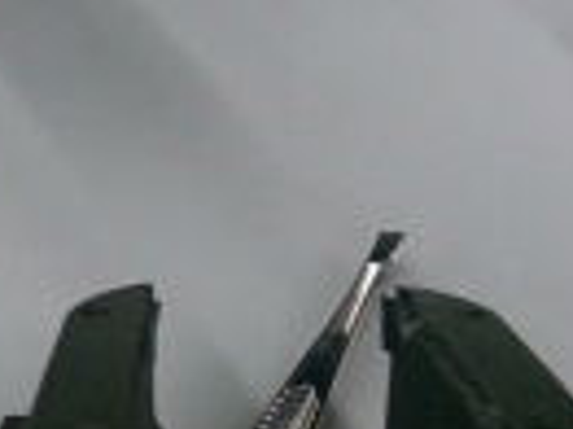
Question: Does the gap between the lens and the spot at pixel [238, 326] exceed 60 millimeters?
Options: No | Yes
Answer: Yes

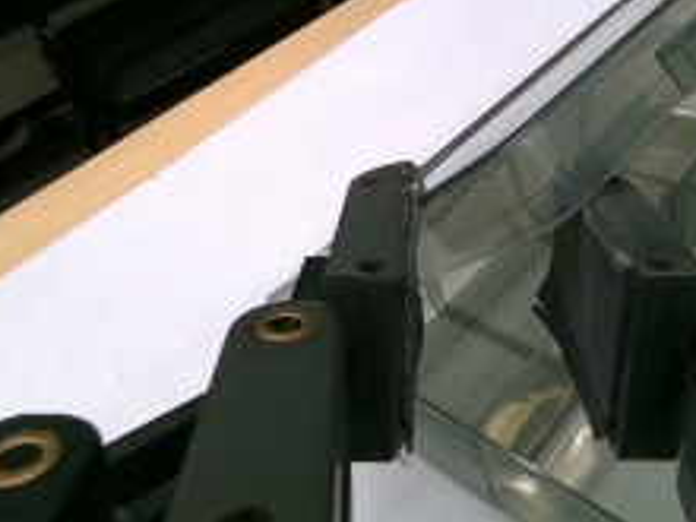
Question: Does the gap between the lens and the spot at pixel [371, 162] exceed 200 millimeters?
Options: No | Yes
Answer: Yes

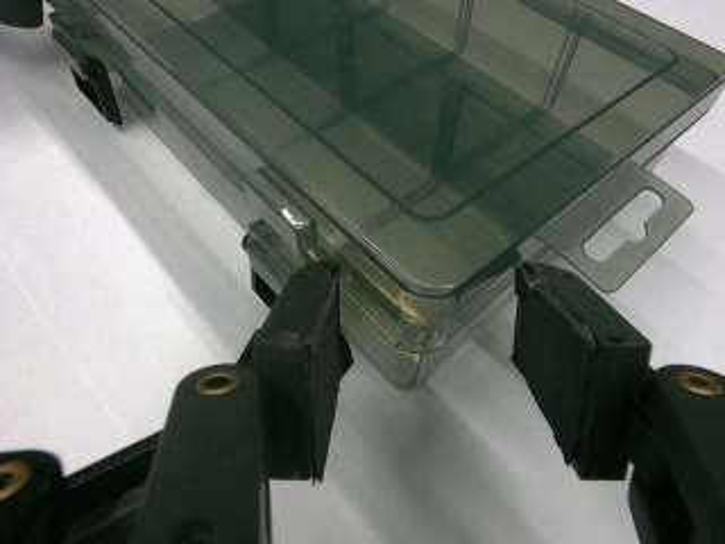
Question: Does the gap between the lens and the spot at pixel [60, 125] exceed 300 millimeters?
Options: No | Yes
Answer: No

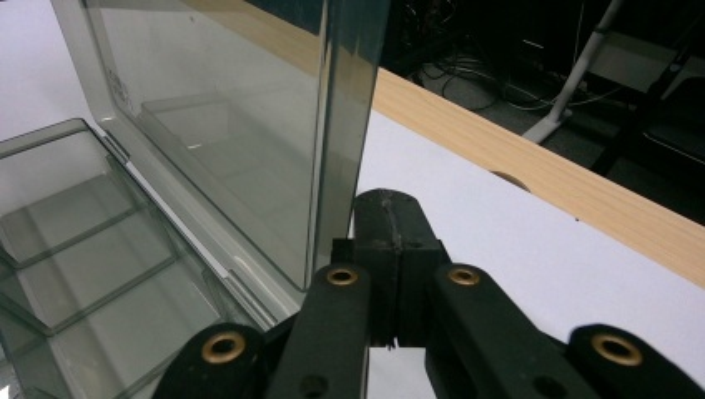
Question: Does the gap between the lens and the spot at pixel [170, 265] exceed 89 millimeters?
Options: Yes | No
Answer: Yes

